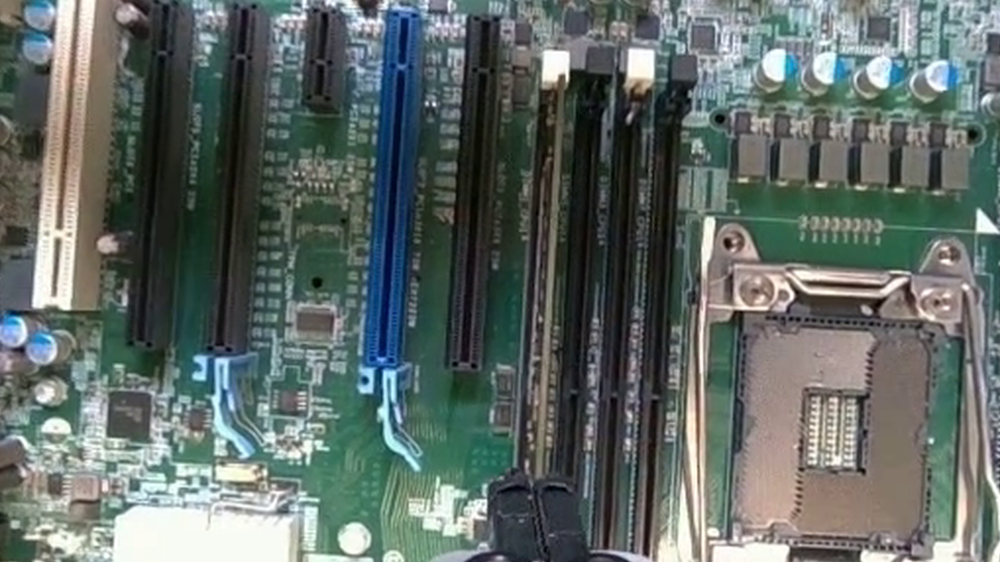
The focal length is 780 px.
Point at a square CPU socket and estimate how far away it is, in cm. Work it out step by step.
Position in the image: (832, 474)
Opposite edges: (829, 544), (837, 319)
Apparent span = sqrt((837 - 829)**2 + (544 - 319)**2) = 225 px
Physical span ~ 5.7 cm
Distance from the camera = focal length * physical span / apparent span = 780 * 5.7 / 225 = 19.8 cm
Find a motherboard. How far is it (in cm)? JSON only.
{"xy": [417, 185], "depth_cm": 20.2}
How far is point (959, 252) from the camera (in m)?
0.198
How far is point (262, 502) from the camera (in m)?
0.200
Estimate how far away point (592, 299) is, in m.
0.198
